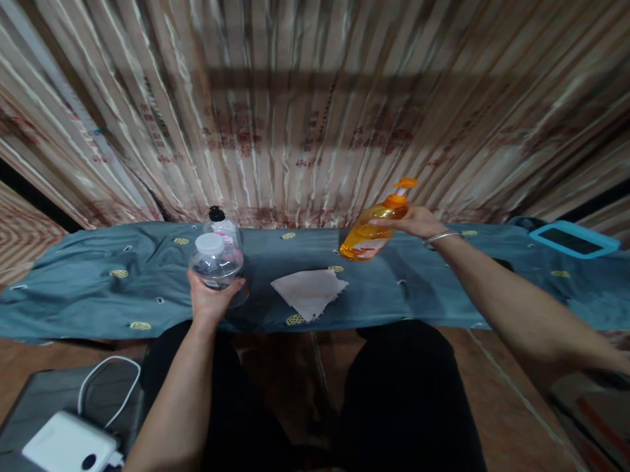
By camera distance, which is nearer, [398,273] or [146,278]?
[146,278]

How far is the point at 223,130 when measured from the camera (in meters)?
0.712

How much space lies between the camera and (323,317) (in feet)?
1.428

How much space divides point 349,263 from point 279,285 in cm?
20.7

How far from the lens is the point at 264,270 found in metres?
0.507

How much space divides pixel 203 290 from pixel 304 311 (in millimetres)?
220

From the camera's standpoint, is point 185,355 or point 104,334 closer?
point 185,355

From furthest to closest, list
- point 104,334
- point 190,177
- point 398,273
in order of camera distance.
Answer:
1. point 190,177
2. point 398,273
3. point 104,334

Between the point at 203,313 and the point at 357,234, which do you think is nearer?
the point at 203,313

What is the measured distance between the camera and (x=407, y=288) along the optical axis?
1.788ft

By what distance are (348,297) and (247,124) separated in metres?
0.798

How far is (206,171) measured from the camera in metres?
0.858

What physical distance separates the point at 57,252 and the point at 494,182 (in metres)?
1.674

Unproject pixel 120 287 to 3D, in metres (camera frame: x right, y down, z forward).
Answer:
(-0.431, 0.153, 0.383)

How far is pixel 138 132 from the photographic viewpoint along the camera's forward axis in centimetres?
64.5

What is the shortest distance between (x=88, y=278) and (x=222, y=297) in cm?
36.0

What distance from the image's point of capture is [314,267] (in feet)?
1.785

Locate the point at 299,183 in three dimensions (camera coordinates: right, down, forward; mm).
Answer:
(-80, -323, 991)

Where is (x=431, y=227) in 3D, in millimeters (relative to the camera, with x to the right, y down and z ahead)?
(189, -18, 409)

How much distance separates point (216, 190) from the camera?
95.4 centimetres

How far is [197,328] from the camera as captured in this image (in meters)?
0.272

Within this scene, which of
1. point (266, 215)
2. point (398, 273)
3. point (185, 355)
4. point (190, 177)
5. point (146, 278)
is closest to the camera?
point (185, 355)

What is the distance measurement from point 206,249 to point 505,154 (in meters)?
1.318
